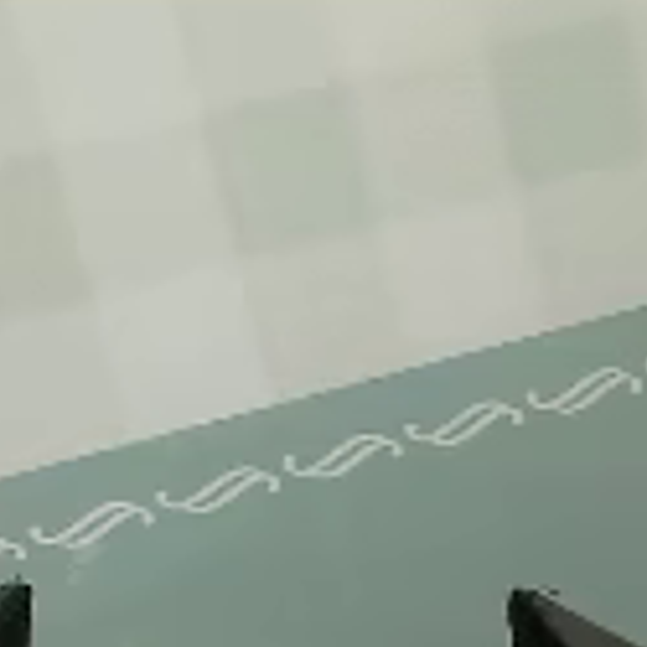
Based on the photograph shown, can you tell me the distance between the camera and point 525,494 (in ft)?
1.115

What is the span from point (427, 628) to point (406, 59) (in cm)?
15.2

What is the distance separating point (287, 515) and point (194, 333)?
2.14 inches

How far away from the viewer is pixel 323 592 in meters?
0.331

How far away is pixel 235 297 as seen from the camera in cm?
32.7

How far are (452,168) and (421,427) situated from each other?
0.069m

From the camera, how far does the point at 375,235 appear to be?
0.332 metres

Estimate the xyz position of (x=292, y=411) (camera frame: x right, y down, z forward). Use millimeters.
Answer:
(-8, 23, 330)

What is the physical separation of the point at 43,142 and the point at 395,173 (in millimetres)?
91

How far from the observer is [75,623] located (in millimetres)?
320

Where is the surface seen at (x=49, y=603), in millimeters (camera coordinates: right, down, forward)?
(-72, 73, 319)

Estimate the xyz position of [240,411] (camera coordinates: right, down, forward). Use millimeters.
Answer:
(-22, 23, 328)

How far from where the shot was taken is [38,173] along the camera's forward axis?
319mm

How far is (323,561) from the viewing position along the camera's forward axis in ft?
1.086

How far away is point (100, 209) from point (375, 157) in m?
0.073

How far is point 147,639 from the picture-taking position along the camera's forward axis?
1.060 ft

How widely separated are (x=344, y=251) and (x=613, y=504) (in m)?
0.103

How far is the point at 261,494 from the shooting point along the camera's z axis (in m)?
0.329
